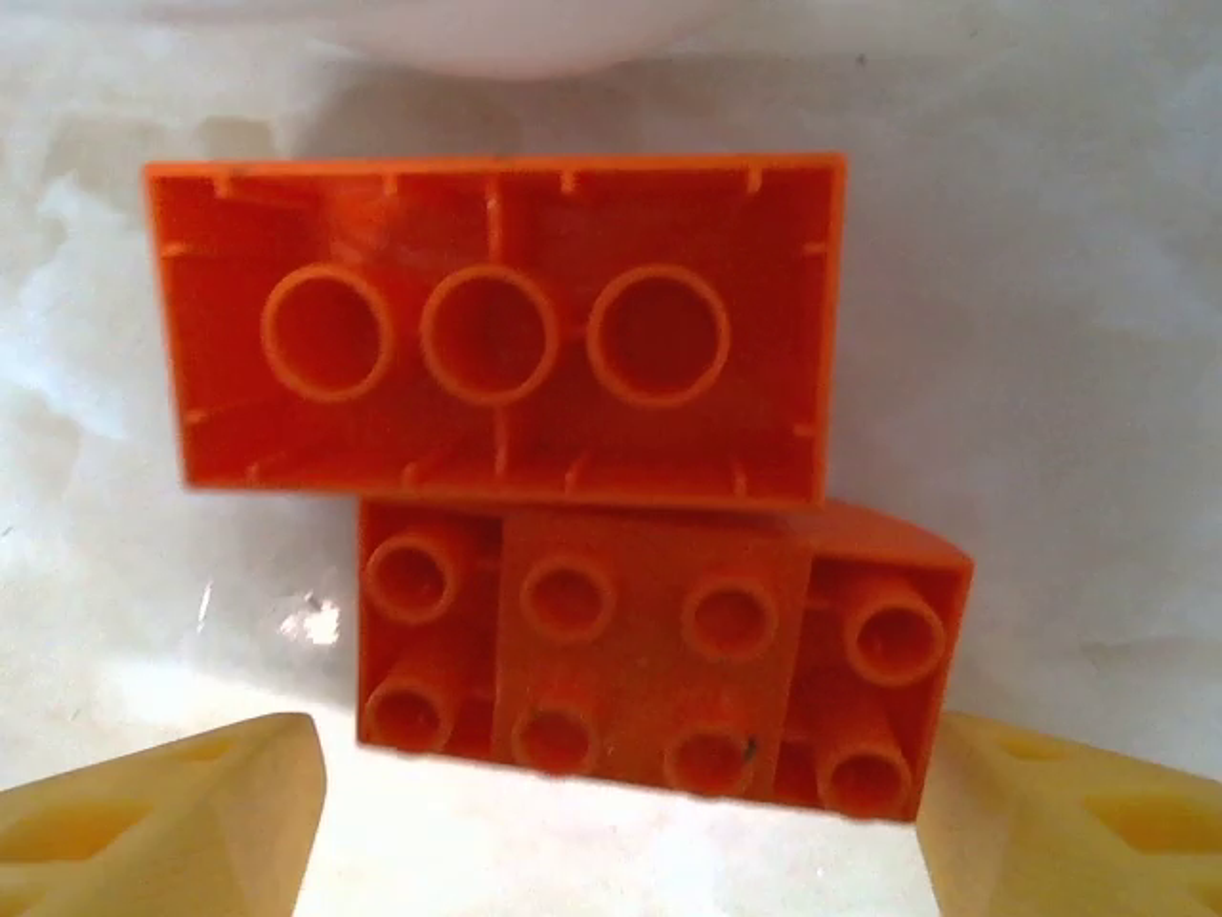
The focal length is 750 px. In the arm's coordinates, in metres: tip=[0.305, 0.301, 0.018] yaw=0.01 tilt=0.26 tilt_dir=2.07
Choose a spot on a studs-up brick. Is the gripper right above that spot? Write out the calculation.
Studs-up brick: pixel (659, 660)
Going straight down, the gripper lands at: (616, 750)
Offset right in the image: about 0.005 m
Offset up in the image: about 0.018 m
Image right, in the arm's axes = (cos(yaw), sin(yaw)) = (cos(0.01), sin(0.01)) = (1.000, 0.010)
Image up, in the arm's axes = (-sin(yaw), cos(yaw)) = (-0.010, 1.000)
Move = offset right * image right + offset up * image up = 0.005 * (1.000, 0.010) + 0.018 * (-0.010, 1.000) = (0.005, 0.018) m
New position = tip + move = (0.305, 0.301) + (0.005, 0.018) = (0.310, 0.319) m
Length of the move = sqrt(0.005^2 + 0.018^2) = 0.019 m
Lined up (within 0.02 m)? 0.019 < 0.02, so yes
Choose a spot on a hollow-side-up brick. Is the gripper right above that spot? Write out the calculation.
Hollow-side-up brick: pixel (497, 327)
Going straight down, the gripper lands at: (616, 750)
Offset right in the image: about -0.012 m
Offset up in the image: about 0.051 m
Image right, in the arm's axes = (cos(yaw), sin(yaw)) = (cos(0.01), sin(0.01)) = (1.000, 0.010)
Image up, in the arm's axes = (-sin(yaw), cos(yaw)) = (-0.010, 1.000)
Move = offset right * image right + offset up * image up = -0.012 * (1.000, 0.010) + 0.051 * (-0.010, 1.000) = (-0.013, 0.051) m
New position = tip + move = (0.305, 0.301) + (-0.013, 0.051) = (0.292, 0.352) m
Length of the move = sqrt((-0.013)^2 + 0.051^2) = 0.053 m
Lined up (within 0.02 m)? 0.053 >= 0.02, so no
